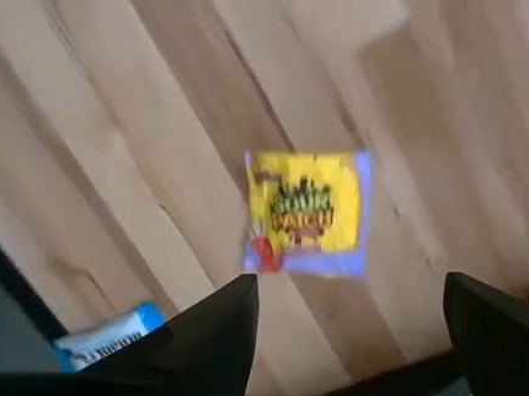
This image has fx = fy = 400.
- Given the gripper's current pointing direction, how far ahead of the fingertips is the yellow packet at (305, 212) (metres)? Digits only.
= 0.134
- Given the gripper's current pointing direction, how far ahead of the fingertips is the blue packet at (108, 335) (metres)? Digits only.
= 0.146
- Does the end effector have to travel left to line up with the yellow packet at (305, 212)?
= Yep.
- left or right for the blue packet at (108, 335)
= left
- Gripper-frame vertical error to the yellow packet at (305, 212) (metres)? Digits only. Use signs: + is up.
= -0.025
